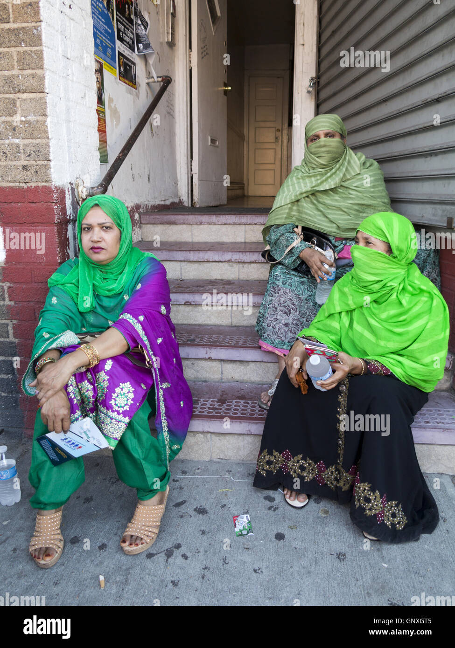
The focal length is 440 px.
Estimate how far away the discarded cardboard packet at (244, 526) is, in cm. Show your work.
Endpoints: (241, 514), (245, 535)
Real size ≈ 8.8 cm
Size in the image = √((245 − 241)² + (535 − 514)²) = 21 px
Distance = focal length × real size ÷ size in the image = 440 × 8.8 ÷ 21 = 184.4 cm
